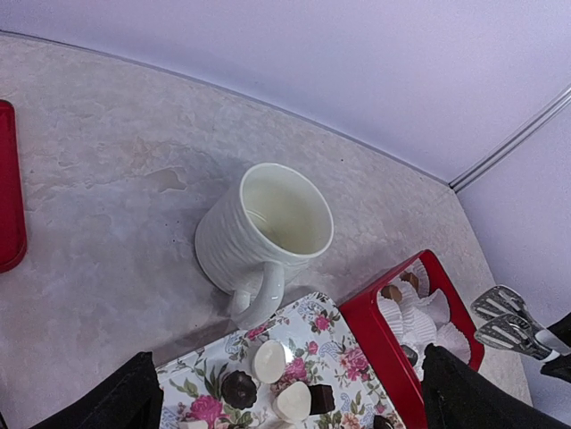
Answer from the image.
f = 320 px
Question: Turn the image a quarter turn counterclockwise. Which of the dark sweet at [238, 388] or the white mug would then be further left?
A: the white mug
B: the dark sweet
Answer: A

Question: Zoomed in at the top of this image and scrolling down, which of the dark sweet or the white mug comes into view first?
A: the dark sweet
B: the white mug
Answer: B

